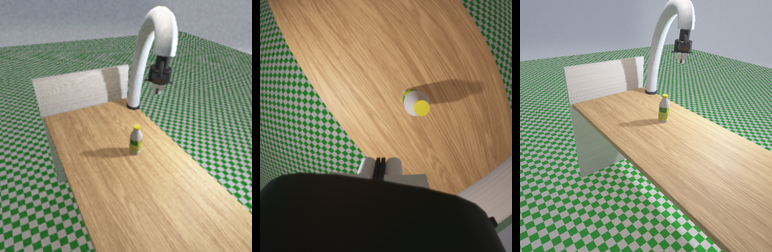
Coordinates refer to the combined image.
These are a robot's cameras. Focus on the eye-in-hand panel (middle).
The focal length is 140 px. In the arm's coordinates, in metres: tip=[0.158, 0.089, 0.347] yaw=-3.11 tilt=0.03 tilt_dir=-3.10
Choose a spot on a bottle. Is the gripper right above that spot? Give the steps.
Bottle: at (418, 105)
Going straight down, the gripper lands at: (388, 99)
Offset right in the picture ≈ 0.056 m
Offset up in the picture ≈ 0.010 m (as if seen from straight overhead; perspective puts the point's pixel below the landing spot)
Picture right, in the arm's axes = (cos(yaw), sin(yaw)) = (cos(-3.11), sin(-3.11)) = (-1.000, -0.032)
Picture up, in the arm's axes = (-sin(yaw), cos(yaw)) = (0.032, -1.000)
Move = offset right × picture right + offset up × picture up = 0.056 × (-1.000, -0.032) + 0.010 × (0.032, -1.000) = (-0.056, -0.012) m
Target = tip + move = (0.158, 0.089) + (-0.056, -0.012) = (0.102, 0.077) m
Length of the move = √((-0.056)² + (-0.012)²) = 0.057 m
Lined up (within 0.02 m)? 0.057 ≥ 0.02, so no
